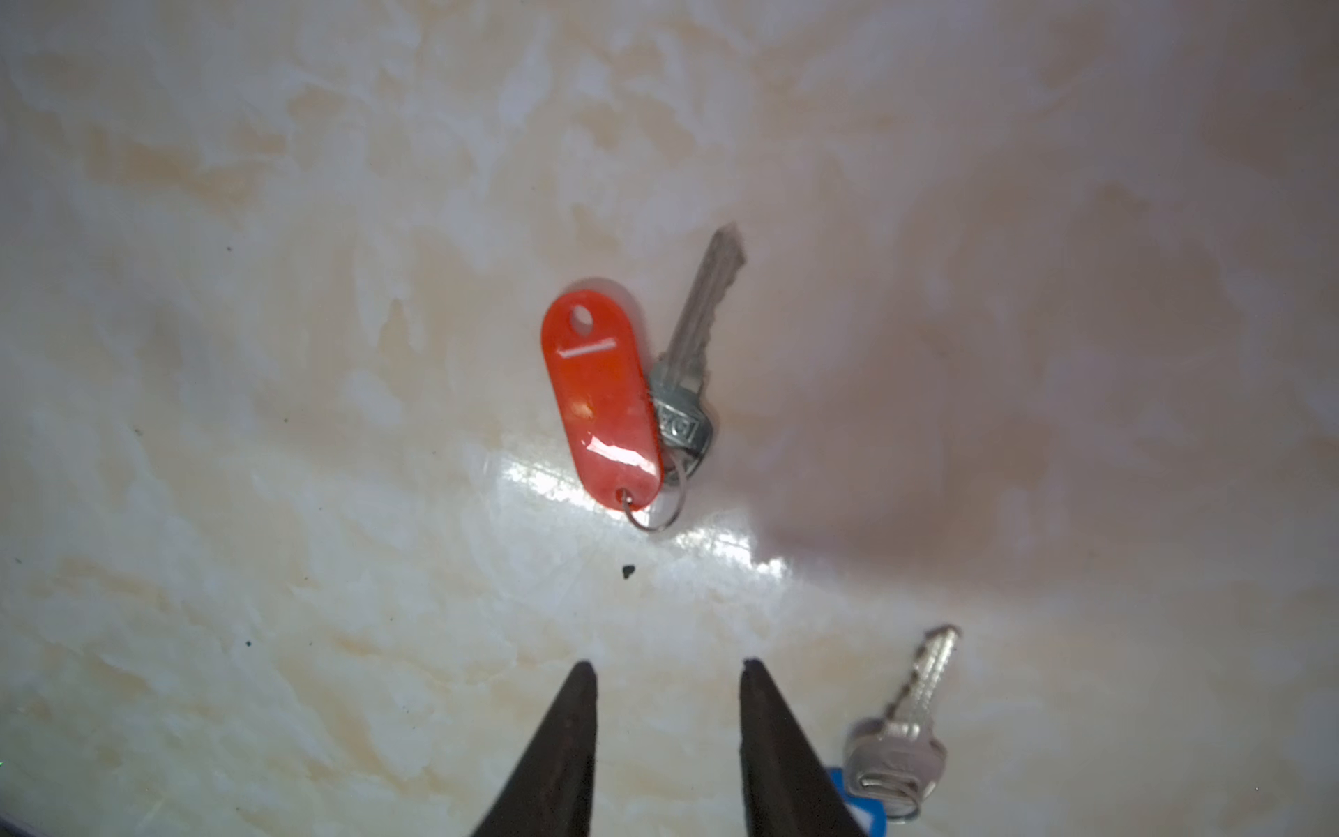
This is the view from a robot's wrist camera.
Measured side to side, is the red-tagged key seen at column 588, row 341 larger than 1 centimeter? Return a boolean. True
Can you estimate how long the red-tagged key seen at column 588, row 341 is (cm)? 4.9 centimeters
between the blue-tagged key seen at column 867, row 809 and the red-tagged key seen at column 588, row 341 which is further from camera The blue-tagged key
